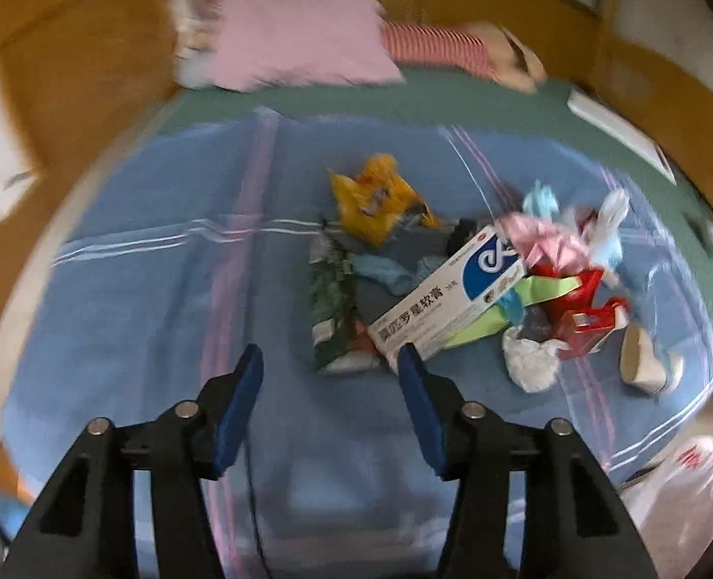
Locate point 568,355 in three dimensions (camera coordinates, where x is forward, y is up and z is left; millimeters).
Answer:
(253, -68, -212)

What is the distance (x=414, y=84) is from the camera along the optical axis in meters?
0.687

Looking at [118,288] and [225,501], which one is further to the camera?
[118,288]

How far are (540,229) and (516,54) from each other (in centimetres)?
98.0

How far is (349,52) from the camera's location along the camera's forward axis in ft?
2.041

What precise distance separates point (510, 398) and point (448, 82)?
0.850 metres

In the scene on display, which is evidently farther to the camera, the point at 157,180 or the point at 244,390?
the point at 157,180

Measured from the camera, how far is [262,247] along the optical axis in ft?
1.047

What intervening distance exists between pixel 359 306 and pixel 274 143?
0.327 m

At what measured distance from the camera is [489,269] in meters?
0.233

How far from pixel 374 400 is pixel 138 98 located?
773 mm

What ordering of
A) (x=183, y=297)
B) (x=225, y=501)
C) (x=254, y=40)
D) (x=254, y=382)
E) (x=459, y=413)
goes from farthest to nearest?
(x=254, y=40) → (x=183, y=297) → (x=225, y=501) → (x=254, y=382) → (x=459, y=413)

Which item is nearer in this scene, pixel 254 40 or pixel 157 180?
pixel 157 180

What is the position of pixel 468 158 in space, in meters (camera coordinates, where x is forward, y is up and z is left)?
(0.457, 0.211, -0.188)

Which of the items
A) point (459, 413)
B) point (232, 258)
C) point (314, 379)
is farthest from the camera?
point (232, 258)

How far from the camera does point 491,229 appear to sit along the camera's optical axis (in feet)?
0.796

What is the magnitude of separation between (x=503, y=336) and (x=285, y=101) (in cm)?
62.2

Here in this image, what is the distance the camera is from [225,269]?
0.298 meters

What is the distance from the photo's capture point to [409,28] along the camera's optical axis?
75.5 cm

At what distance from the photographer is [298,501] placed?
0.181 metres

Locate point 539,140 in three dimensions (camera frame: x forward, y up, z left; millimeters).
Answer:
(541, 317, -412)

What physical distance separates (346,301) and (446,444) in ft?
0.607

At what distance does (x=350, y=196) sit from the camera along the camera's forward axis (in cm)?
31.8
